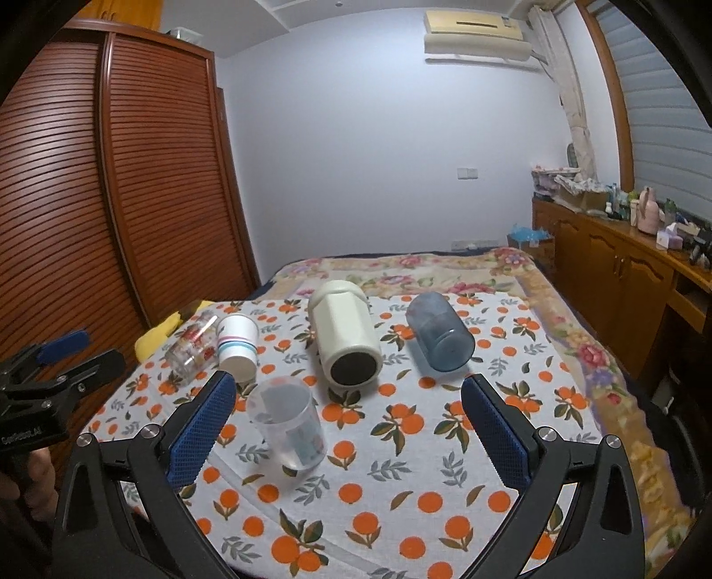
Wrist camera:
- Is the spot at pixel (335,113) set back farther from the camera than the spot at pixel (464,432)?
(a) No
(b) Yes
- b
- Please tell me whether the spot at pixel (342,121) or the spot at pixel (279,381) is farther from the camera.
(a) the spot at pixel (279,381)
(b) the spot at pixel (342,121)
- b
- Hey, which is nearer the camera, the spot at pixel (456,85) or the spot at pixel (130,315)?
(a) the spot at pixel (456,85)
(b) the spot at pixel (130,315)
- b
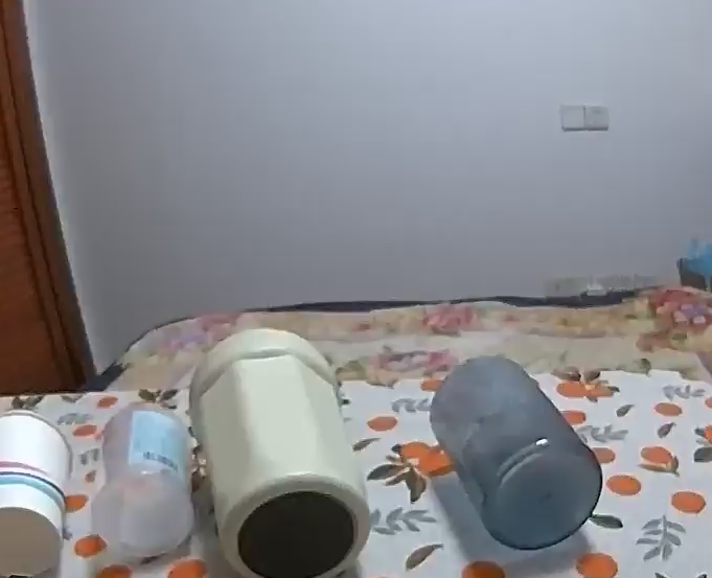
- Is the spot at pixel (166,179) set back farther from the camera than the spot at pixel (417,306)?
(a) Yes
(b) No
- a
